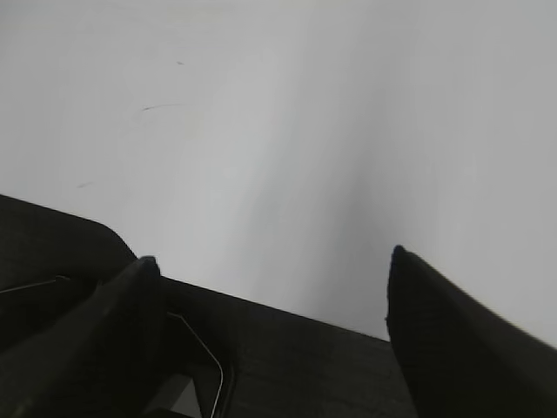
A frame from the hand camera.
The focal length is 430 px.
The distance from the camera to pixel <271, 112> comes out to 35 cm.
The distance from the camera to pixel <296, 125> comes out to 35 cm.
The distance from the camera to pixel <384, 84> comes out to 36 cm.
The distance from the camera to pixel <476, 266> comes out to 33 cm.
